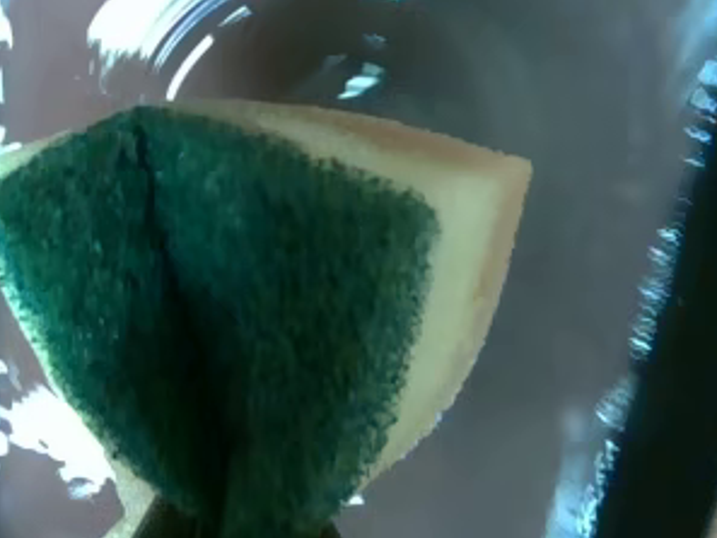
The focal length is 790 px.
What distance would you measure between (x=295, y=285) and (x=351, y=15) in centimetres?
12.1

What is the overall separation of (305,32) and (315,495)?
0.130 metres

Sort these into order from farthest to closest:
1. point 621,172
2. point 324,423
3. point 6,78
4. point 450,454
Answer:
point 450,454, point 621,172, point 6,78, point 324,423

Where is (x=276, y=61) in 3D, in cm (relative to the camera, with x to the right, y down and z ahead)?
(-1.9, -4.9, 18.1)

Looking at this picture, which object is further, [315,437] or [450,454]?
[450,454]

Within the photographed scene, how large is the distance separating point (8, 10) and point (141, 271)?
0.415ft

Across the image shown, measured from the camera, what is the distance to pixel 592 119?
19.3cm

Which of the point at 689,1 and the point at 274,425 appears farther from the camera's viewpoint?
the point at 689,1

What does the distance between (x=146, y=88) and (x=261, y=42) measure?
30 mm

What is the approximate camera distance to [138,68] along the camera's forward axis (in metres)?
0.179

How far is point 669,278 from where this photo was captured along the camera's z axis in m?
0.207

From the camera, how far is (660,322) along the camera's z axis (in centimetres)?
21.1

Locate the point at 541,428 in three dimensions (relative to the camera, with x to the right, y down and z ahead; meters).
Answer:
(0.048, 0.042, 0.224)

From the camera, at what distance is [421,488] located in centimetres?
23.0

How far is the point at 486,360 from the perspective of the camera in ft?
0.706

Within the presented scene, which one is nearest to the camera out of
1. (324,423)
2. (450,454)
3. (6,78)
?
(324,423)

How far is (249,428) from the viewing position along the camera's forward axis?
0.077m

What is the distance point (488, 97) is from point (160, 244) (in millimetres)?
127

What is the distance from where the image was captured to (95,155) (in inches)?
2.99

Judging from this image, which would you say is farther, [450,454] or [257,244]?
[450,454]

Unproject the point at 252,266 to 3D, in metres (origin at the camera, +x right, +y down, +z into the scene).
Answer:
(-0.010, 0.000, 0.075)

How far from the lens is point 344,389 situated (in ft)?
0.241

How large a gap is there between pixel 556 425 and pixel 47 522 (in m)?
0.148
